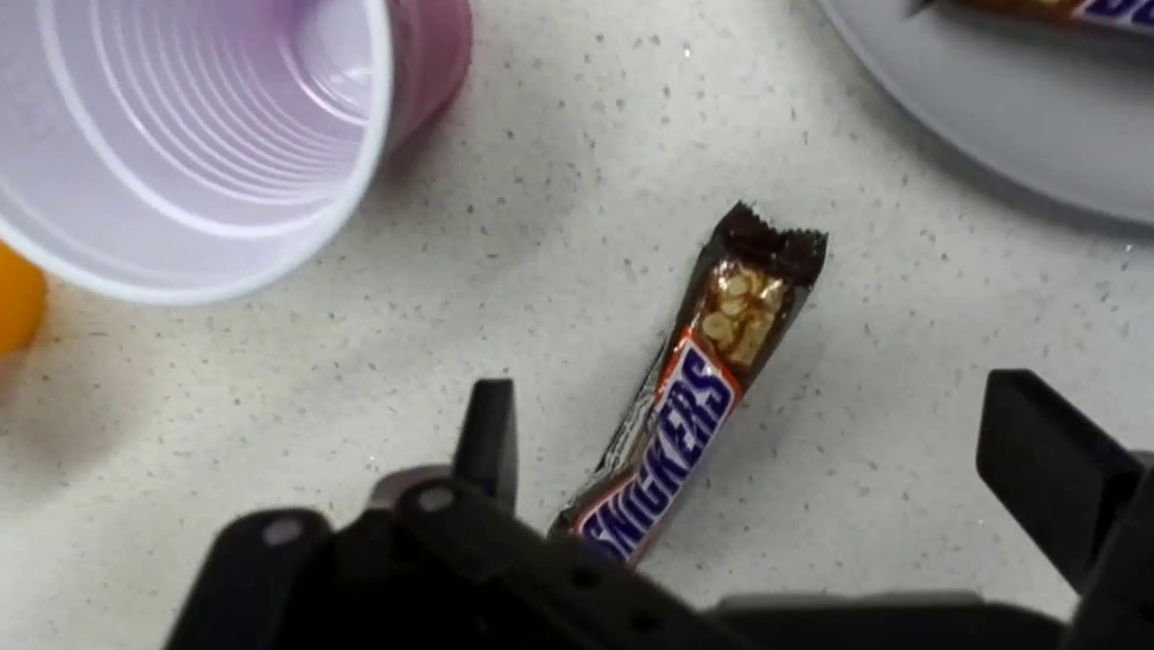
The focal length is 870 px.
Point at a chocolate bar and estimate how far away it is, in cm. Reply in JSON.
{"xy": [760, 263], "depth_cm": 24.0}
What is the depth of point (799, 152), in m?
0.249
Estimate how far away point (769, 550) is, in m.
0.294
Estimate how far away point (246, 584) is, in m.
0.096
